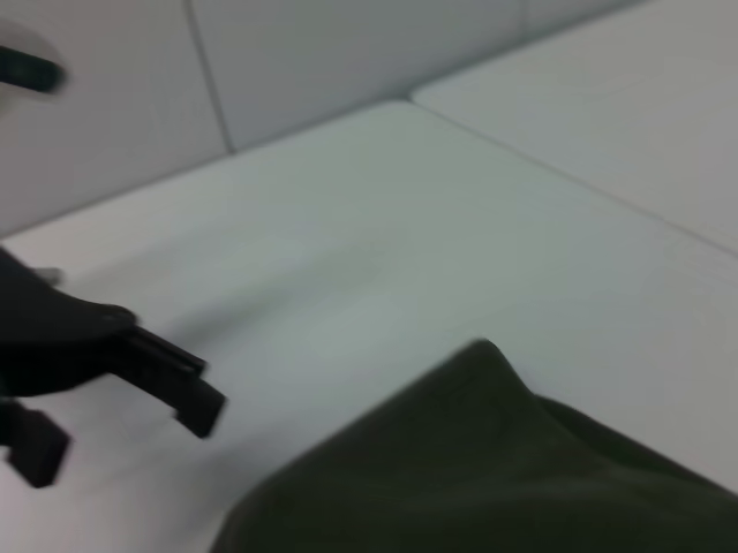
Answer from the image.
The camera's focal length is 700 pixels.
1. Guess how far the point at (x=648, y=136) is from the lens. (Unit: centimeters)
61.7 cm.
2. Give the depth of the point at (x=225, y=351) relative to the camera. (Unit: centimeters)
48.3 cm.
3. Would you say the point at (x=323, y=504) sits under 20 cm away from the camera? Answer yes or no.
No.
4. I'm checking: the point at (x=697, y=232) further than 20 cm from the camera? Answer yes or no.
Yes.
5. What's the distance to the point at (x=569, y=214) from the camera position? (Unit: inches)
21.2 in.
